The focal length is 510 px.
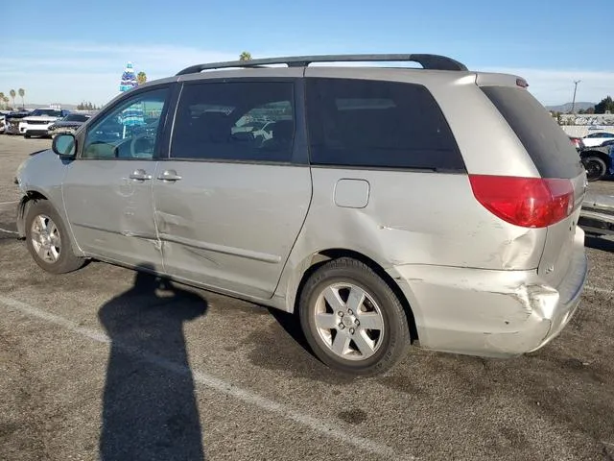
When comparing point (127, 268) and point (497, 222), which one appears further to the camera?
point (127, 268)

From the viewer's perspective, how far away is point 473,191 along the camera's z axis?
264 centimetres

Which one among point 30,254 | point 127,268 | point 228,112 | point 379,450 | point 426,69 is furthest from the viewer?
point 30,254

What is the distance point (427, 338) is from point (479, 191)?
89 centimetres

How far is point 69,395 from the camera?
2.95 metres

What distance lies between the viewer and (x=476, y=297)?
2711mm

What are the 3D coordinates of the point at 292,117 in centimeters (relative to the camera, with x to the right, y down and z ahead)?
(-10, -72, 329)

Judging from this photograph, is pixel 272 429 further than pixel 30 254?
No

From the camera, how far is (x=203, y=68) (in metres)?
4.07

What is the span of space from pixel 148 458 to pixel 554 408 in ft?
7.15

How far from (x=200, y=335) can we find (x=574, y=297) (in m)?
2.47

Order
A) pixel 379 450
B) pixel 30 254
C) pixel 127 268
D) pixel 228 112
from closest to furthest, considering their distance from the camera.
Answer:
pixel 379 450 → pixel 228 112 → pixel 127 268 → pixel 30 254

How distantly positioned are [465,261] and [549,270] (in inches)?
18.9

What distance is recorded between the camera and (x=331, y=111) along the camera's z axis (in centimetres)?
316

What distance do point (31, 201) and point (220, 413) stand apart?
3.39 m

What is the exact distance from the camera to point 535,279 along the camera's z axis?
2666 mm

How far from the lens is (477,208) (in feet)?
8.64

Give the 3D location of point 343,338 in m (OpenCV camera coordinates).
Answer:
(0.23, 0.66, 3.17)

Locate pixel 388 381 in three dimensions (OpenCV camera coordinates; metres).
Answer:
(0.50, 0.93, 3.15)

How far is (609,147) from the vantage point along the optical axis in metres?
14.0

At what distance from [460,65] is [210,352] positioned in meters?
2.41

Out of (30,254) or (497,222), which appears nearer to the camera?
(497,222)

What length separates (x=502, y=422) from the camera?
9.04 ft
